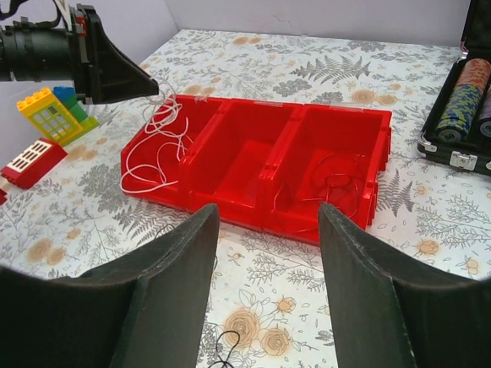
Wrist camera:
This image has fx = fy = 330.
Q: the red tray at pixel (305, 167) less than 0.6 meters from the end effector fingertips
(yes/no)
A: yes
